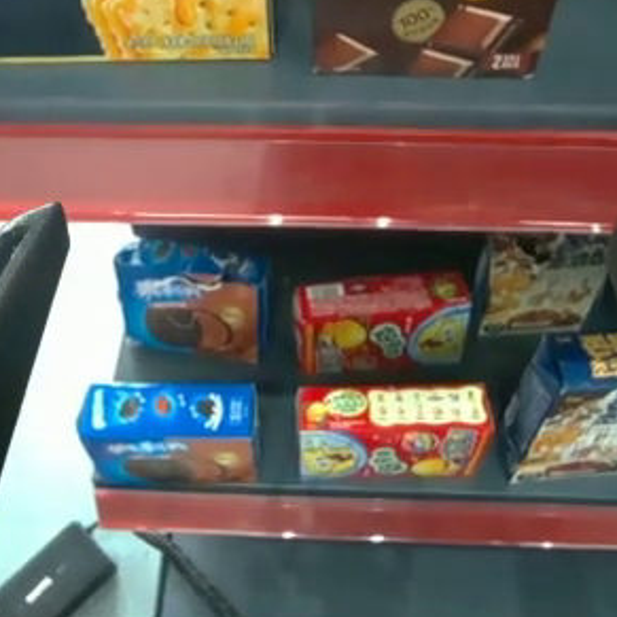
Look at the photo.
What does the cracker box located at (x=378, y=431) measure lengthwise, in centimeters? Best guess, 14.5 cm.
